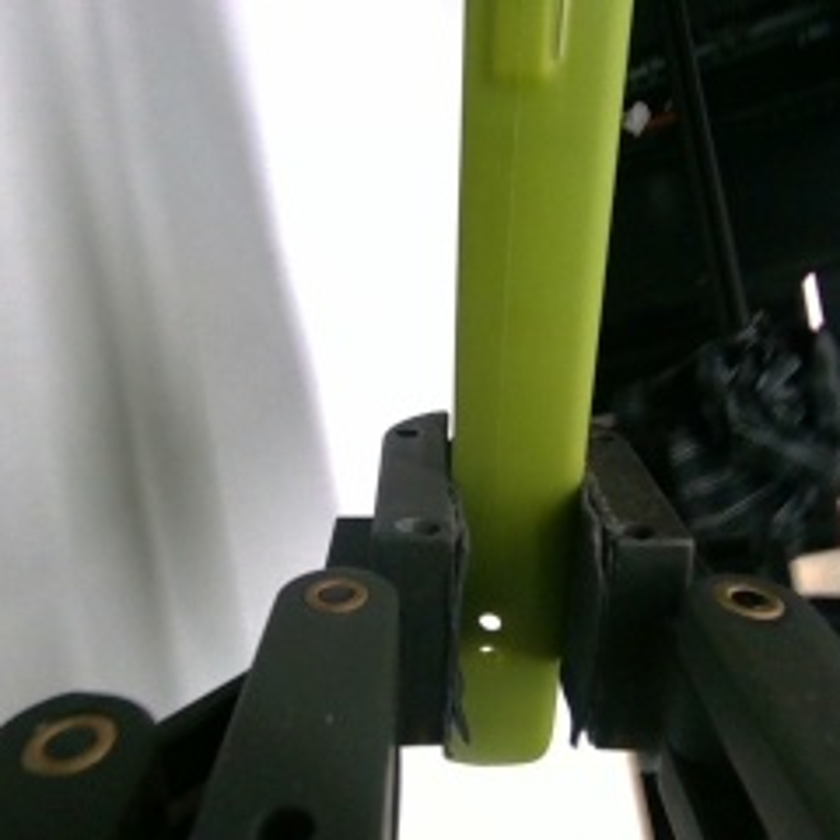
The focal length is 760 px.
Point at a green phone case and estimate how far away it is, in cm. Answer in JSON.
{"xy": [544, 43], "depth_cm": 6.9}
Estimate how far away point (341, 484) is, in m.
0.214
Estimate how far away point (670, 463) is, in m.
1.059
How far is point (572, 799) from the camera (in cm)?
33.6
